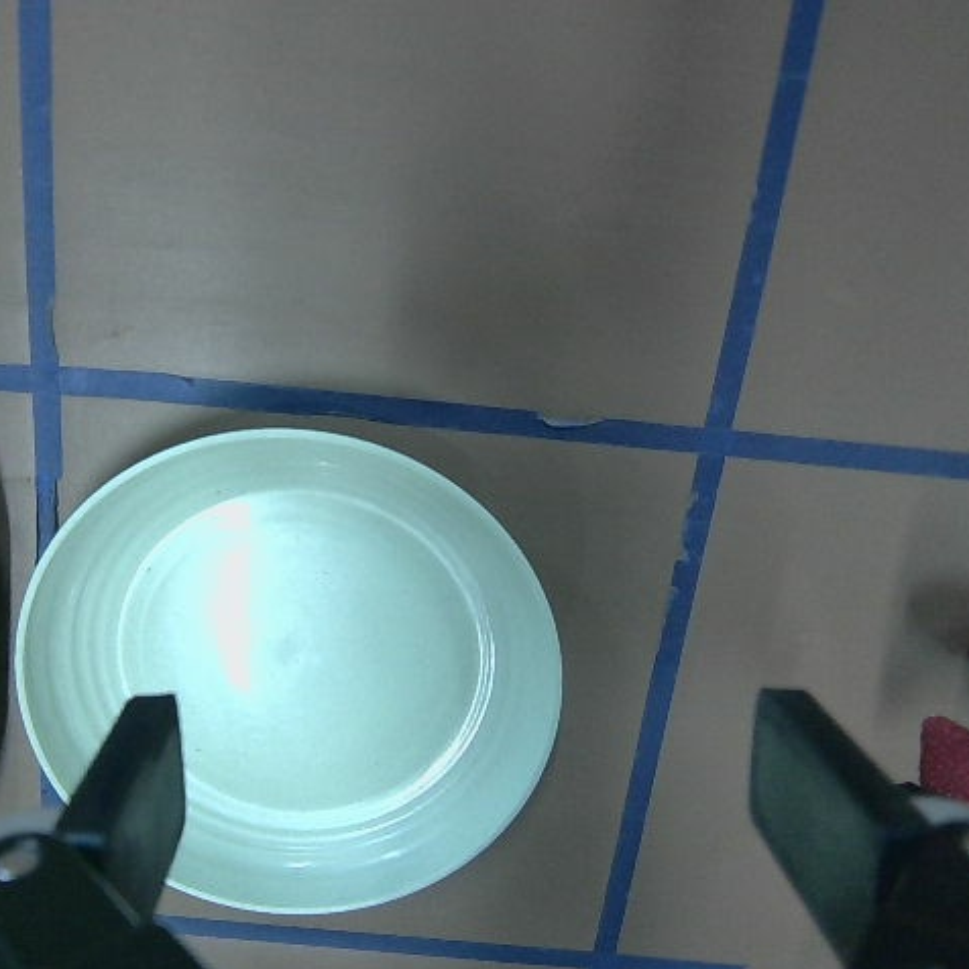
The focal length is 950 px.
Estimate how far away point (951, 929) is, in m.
0.086
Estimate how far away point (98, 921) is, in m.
0.087
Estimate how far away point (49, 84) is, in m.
0.303
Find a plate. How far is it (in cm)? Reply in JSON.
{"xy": [347, 625], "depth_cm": 35.6}
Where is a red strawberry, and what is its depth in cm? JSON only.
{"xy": [965, 764], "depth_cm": 30.6}
